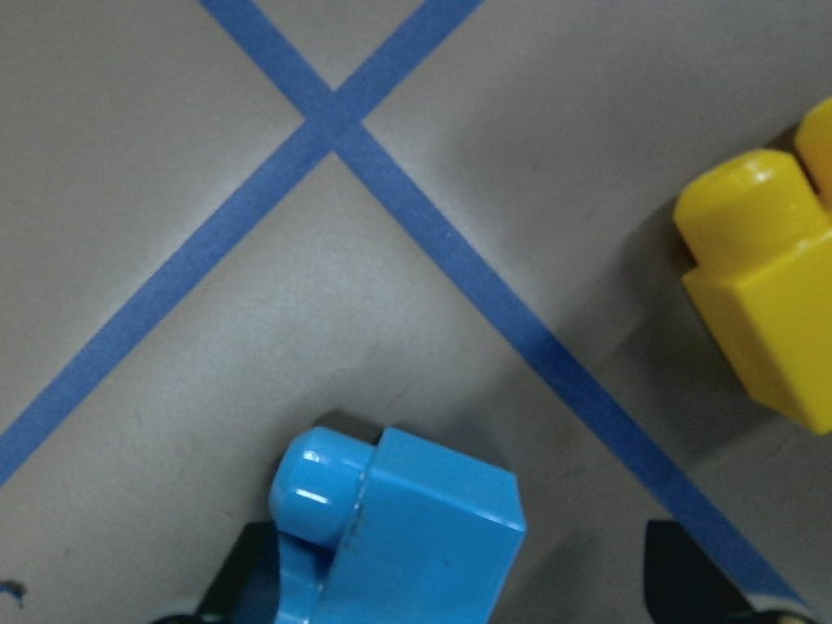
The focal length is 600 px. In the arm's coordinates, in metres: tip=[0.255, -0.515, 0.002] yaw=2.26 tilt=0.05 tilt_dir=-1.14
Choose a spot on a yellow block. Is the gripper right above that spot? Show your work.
Yellow block: at (755, 226)
Where the gripper would land: (466, 530)
Error right in the image ≈ 0.061 m
Error up in the image ≈ 0.077 m
Image right, in the arm's axes = (cos(yaw), sin(yaw)) = (cos(2.26), sin(2.26)) = (-0.636, 0.772)
Image up, in the arm's axes = (-sin(yaw), cos(yaw)) = (-0.772, -0.636)
Move = error right × image right + error up × image up = 0.061 × (-0.636, 0.772) + 0.077 × (-0.772, -0.636) = (-0.098, -0.002) m
Target = tip + move = (0.255, -0.515) + (-0.098, -0.002) = (0.157, -0.517) m
Distance to move = √((-0.098)² + (-0.002)²) = 0.098 m
Lined up (within 0.02 m)? 0.098 ≥ 0.02, so no
